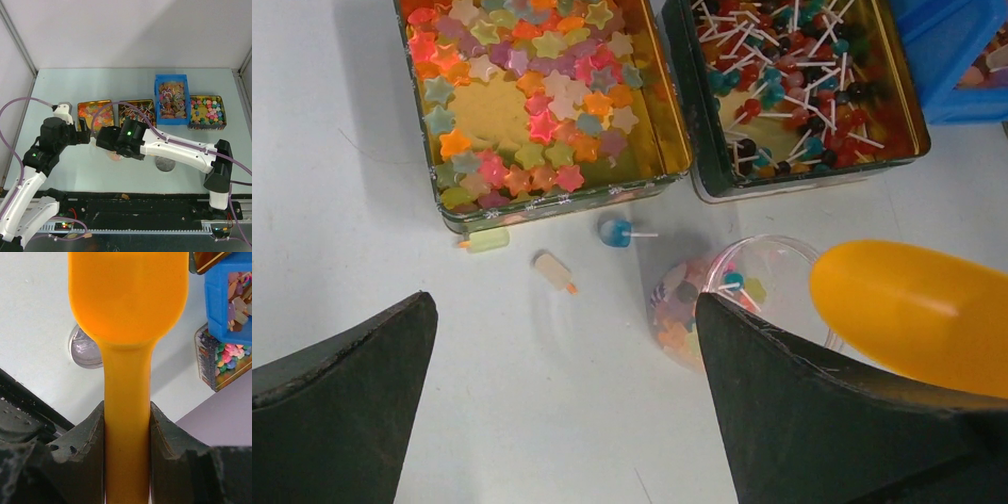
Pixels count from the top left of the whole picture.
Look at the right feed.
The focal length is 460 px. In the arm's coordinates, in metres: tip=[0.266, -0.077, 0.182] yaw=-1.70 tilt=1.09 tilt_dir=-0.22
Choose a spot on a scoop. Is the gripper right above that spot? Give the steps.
Scoop: pixel (923, 312)
Spot straight below the gripper: (523, 323)
Offset right in the image ≈ 0.171 m
Offset up in the image ≈ 0.000 m
Image right, in the arm's axes = (cos(yaw), sin(yaw)) = (cos(-1.70), sin(-1.70)) = (-0.129, -0.992)
Image up, in the arm's axes = (-sin(yaw), cos(yaw)) = (0.992, -0.129)
Move = offset right × image right + offset up × image up = 0.171 × (-0.129, -0.992) + 0.000 × (0.992, -0.129) = (-0.022, -0.170) m
Goal = tip + move = (0.266, -0.077) + (-0.022, -0.170) = (0.244, -0.247) m
Length of the move = √((-0.022)² + (-0.170)²) = 0.171 m
Lined up (within 0.02 m)? 0.171 ≥ 0.02, so no
